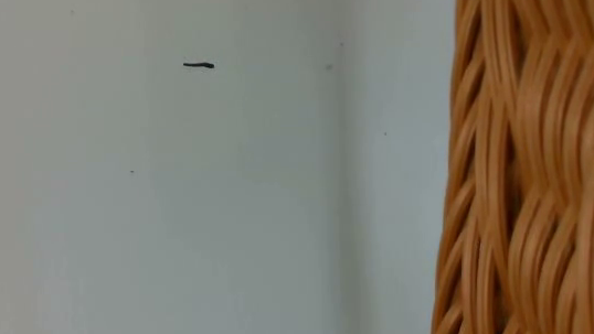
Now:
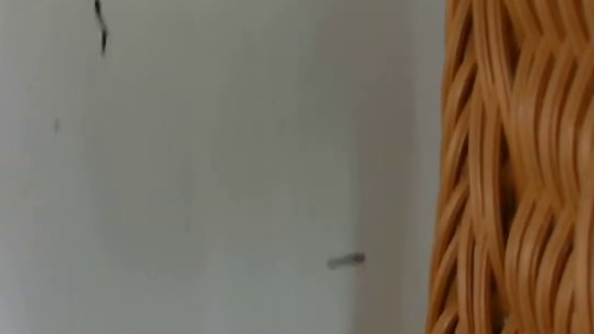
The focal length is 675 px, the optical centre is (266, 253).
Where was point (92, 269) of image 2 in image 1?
[7, 35]
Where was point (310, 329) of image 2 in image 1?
[172, 114]
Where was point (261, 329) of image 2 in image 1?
[133, 106]
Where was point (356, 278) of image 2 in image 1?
[208, 83]
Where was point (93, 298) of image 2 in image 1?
[7, 56]
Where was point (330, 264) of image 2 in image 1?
[188, 68]
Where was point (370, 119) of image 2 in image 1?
out of view
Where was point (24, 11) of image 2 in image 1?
out of view
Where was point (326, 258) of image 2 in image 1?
[185, 63]
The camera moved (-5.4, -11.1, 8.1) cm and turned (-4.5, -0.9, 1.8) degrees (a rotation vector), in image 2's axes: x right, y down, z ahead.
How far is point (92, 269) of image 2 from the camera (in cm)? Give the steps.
Same point in image 1: (7, 35)
Lens distortion: small
Corrected for the turn = (7, 35) rotated by (4.5, 0.9, -1.8) degrees = (4, -15)
Parallax in y = -15 - 269 = -284 px
Pixels from centre = -15 - 253 = -268 px
Depth = (focal length × move down - pixels from centre × move ahead) / parallax = (675 × (-11.1) - (-268) × 8.1) / (-284) = (-7492.5 - (-2170.8)) / (-284) = -5321.7 / (-284) = 18.7 cm
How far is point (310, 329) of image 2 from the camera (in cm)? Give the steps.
Same point in image 1: (172, 114)
Lens distortion: small
Corrected for the turn = (172, 114) rotated by (4.5, 0.9, -1.8) degrees = (176, 61)
Parallax in y = 61 - 329 = -268 px
Pixels from centre = 61 - 253 = -192 px
Depth = (focal length × move down - pixels from centre × move ahead) / parallax = (675 × (-11.1) - (-192) × 8.1) / (-268) = (-7492.5 - (-1555.2)) / (-268) = -5937.3 / (-268) = 22.2 cm
